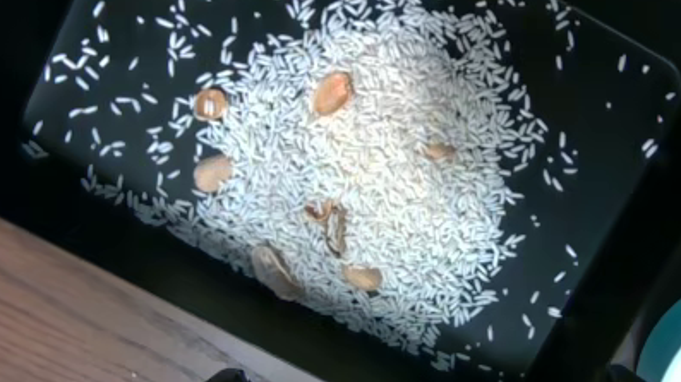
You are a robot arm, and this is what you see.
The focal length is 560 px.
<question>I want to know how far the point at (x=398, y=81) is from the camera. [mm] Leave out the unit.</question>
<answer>234</answer>
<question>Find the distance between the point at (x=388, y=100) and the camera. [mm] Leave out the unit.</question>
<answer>235</answer>
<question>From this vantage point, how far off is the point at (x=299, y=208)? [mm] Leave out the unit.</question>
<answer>249</answer>
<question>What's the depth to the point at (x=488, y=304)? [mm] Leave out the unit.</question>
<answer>242</answer>
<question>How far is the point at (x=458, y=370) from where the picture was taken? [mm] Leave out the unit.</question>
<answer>247</answer>
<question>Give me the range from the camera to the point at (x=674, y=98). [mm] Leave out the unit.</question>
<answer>222</answer>
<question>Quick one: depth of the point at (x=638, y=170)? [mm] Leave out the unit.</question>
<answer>228</answer>
